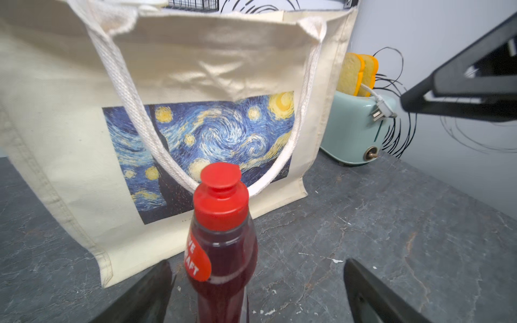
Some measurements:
Looking at the red cap at (221, 196) and the bag at (234, 77), the camera sits closer to the red cap.
To grasp the red cap at (221, 196), the gripper must open about 1 in.
The photo places the bottle at (219, 259) at a depth of 4 in.
